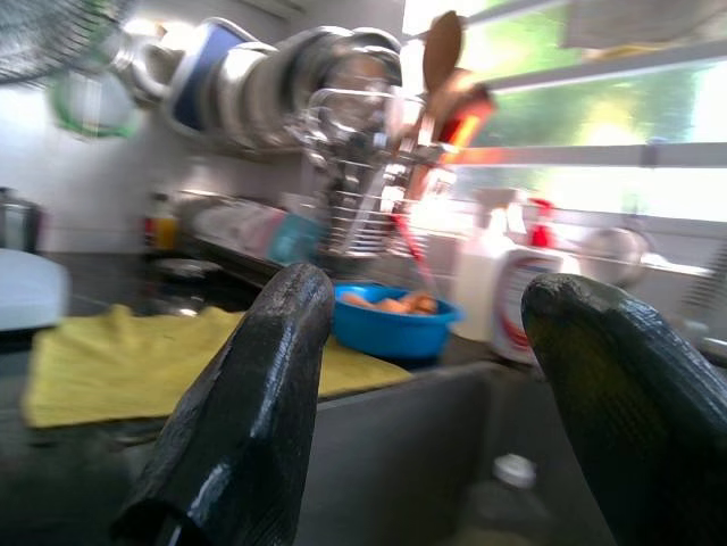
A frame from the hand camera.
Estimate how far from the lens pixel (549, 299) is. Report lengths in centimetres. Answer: 8.9 centimetres
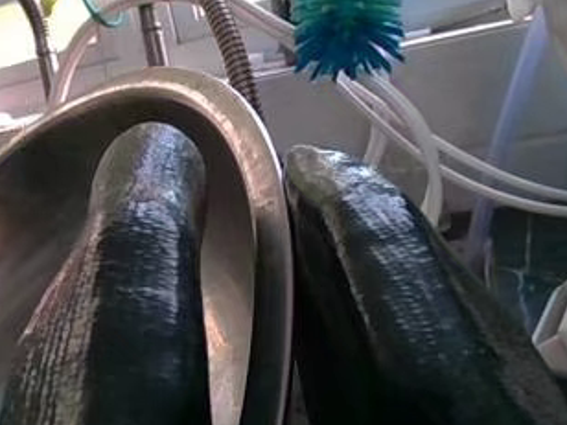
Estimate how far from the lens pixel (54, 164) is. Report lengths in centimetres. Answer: 19.4 centimetres
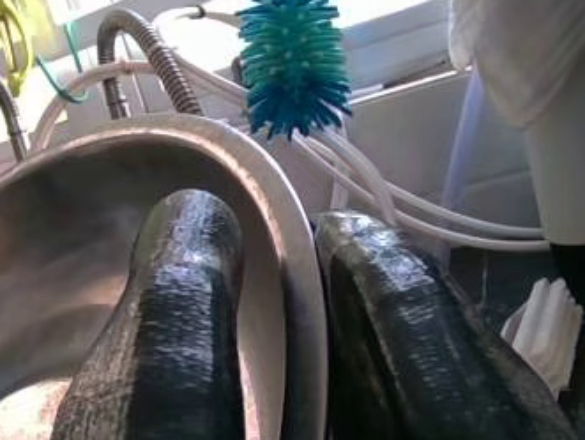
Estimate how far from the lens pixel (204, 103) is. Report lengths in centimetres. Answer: 40.6 centimetres
